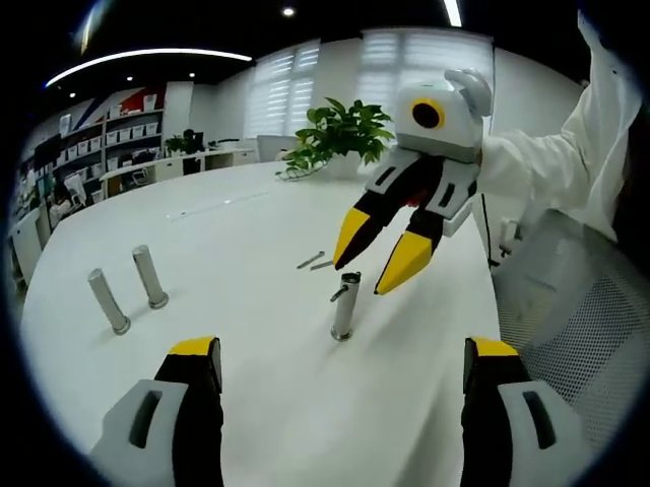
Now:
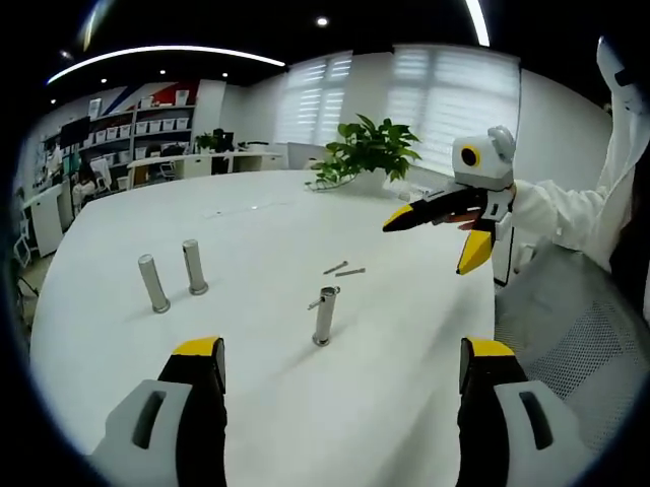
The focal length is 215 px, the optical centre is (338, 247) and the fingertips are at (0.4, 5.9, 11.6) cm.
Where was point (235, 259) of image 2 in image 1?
[199, 261]
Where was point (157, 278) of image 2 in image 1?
[111, 294]
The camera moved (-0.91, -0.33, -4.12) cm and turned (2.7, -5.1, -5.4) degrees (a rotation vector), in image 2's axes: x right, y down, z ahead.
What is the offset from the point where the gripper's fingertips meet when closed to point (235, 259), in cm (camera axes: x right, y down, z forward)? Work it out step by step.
Match in image 1: (199, 261)
Lens distortion: too large to triangulate
Depth by eye ≈ 30.0 cm
Right of the camera ≈ -15.7 cm
Down from the camera ≈ 1.7 cm
From the fingertips = (right, down, depth) − fingertips = (-15.7, 1.7, 30.0) − (0.4, 5.9, 11.6) = (-16.1, -4.2, 18.4) cm
Between the fingers? no
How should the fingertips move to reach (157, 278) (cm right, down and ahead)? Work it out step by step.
Match in image 1: (111, 294)
Lens distortion: too large to triangulate
Depth by eye ≈ 16.7 cm
Right of the camera ≈ -19.2 cm
Down from the camera ≈ 3.2 cm
From the fingertips = (right, down, depth) − fingertips = (-19.2, 3.2, 16.7) − (0.4, 5.9, 11.6) = (-19.6, -2.7, 5.1) cm
Between the fingers? no
